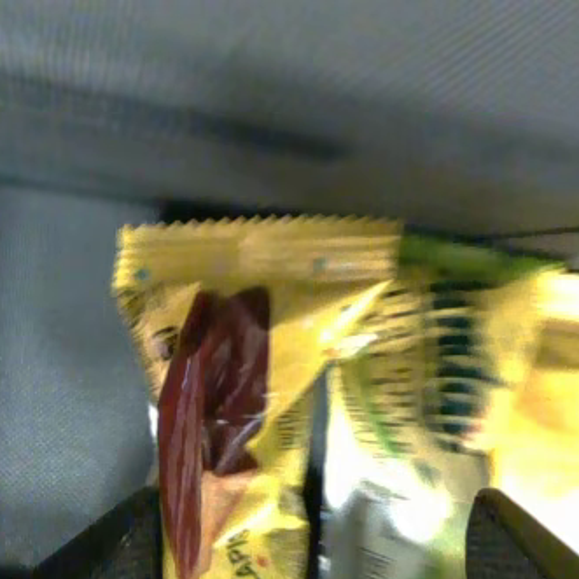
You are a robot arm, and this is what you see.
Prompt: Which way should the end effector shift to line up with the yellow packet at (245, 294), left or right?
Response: left

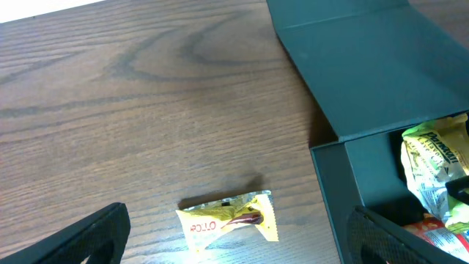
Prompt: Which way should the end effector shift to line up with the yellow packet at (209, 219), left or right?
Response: left

